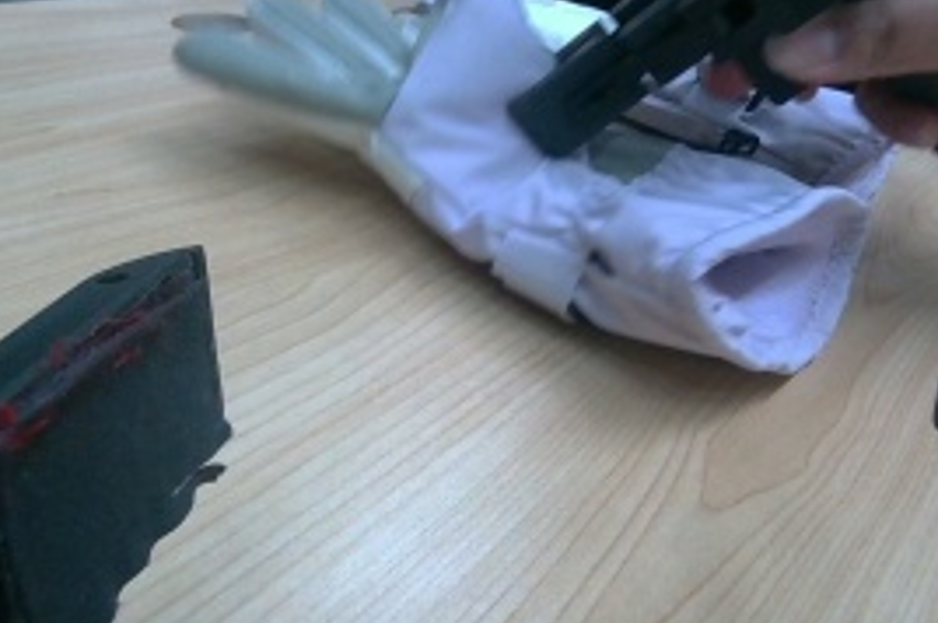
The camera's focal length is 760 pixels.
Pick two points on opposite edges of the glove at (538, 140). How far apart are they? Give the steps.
True size ≈ 23.0 cm
Edges: (246, 24), (850, 265)
Size in pixels = √((850 - 246)² + (265 - 24)²) = 650 px
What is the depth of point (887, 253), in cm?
30.1
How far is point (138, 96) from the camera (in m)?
0.342
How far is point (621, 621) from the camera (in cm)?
14.7
